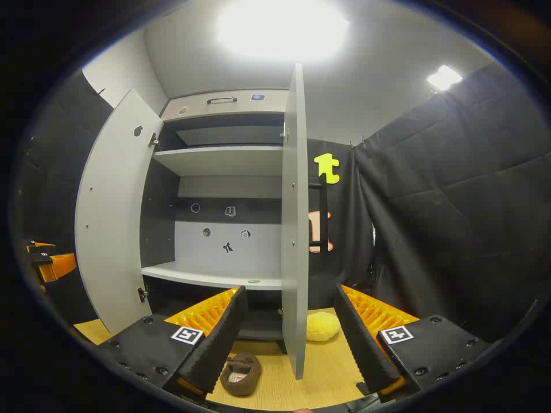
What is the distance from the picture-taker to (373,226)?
1.061 m

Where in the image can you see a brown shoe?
(240,373)

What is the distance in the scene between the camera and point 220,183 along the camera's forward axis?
0.790 meters

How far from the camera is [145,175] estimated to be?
498 mm

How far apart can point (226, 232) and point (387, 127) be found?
1198mm

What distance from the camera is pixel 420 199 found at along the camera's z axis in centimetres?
69.6

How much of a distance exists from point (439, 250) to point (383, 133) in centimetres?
89.3

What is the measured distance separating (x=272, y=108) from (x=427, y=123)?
2.690 ft

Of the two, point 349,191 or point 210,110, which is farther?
point 349,191

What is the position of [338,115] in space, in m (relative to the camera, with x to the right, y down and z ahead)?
(0.517, -0.889, 1.322)

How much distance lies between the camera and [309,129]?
1.328 meters

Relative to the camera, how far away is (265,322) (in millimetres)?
495

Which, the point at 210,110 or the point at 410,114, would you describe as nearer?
the point at 210,110

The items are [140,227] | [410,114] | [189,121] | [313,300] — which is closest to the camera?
[140,227]

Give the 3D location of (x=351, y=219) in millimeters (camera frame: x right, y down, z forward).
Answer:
(518, 99, 1175)

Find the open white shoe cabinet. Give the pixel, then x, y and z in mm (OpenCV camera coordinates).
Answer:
[221, 160], at (-197, -187, 630)

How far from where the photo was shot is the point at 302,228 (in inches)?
8.28

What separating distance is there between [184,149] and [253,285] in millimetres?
524

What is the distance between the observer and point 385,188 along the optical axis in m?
0.955
